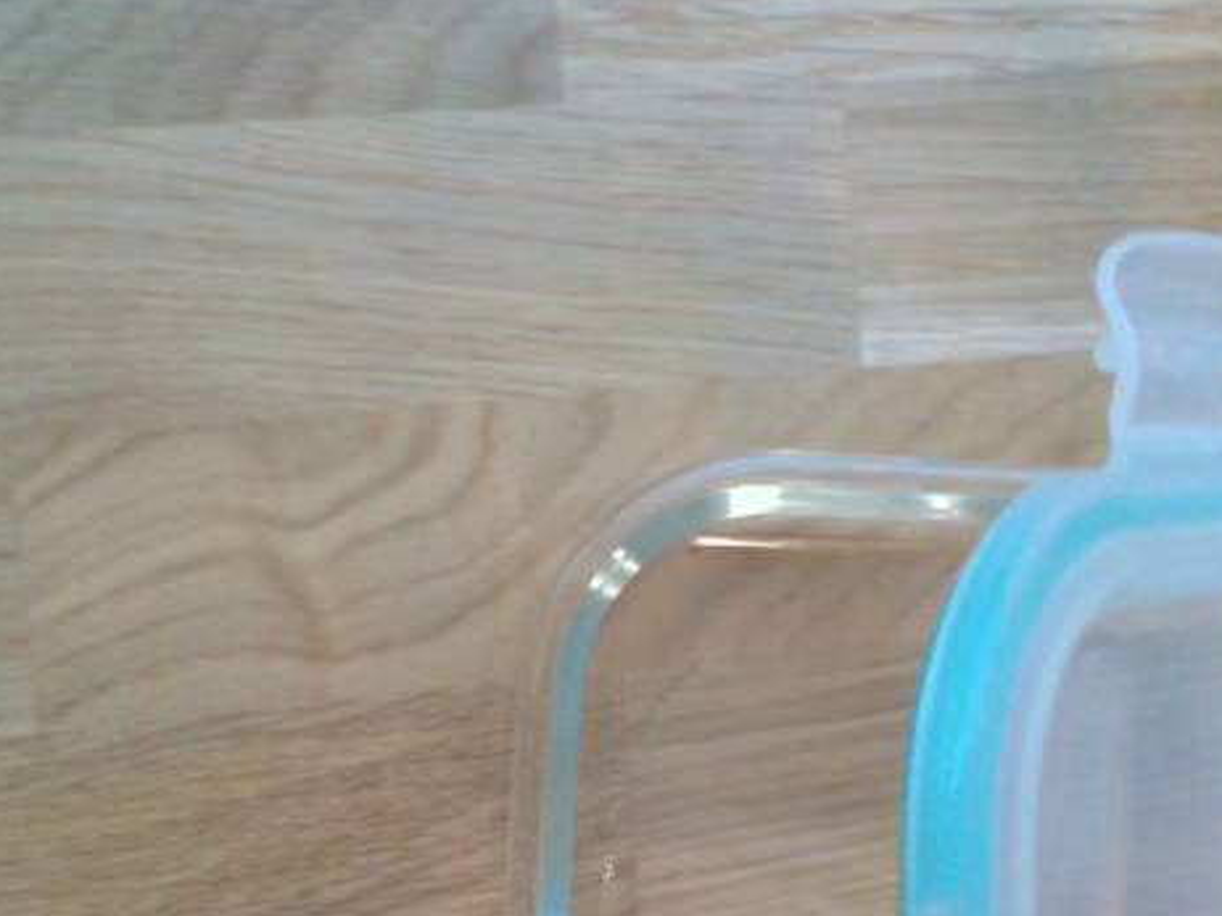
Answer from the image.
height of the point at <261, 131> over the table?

Its height is 0.000 m.

